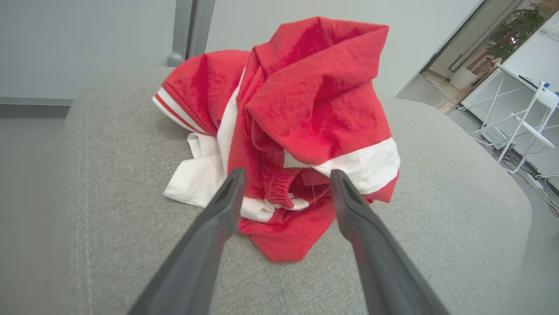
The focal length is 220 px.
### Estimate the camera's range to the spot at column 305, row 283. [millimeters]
165 millimeters

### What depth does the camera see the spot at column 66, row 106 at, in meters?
0.549 meters

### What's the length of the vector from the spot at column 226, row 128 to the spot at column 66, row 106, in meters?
0.663 meters

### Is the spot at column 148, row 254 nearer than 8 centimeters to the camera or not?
no

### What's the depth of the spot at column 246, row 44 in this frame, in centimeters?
58.2 centimeters

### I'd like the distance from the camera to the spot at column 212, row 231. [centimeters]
7.6 centimeters

